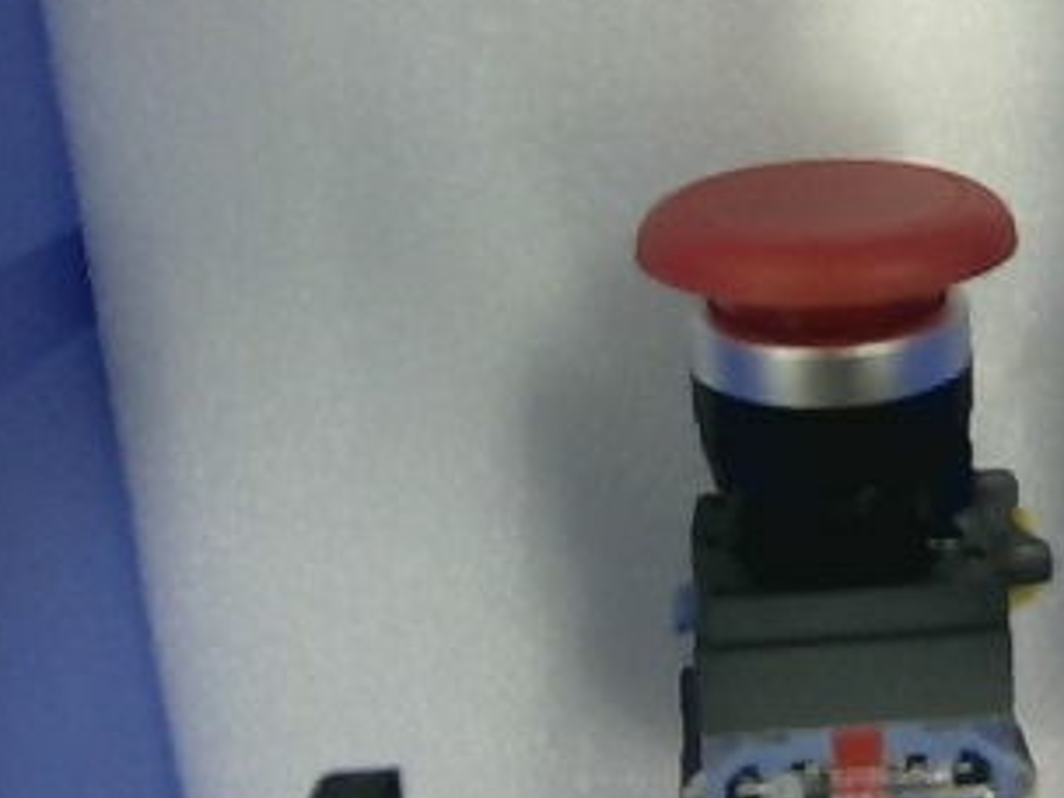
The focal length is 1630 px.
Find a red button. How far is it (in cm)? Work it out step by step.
Location: (841, 246)
Endpoints: (638, 252), (1013, 252)
Apparent size = 1013 − 638 = 375 px
Actual size ≈ 4.1 cm
Distance from the camera = focal length × actual size / apparent size = 1630 × 4.1 / 375 = 17.8 cm
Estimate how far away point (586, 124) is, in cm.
19.7
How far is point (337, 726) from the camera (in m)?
0.212
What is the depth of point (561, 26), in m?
0.195
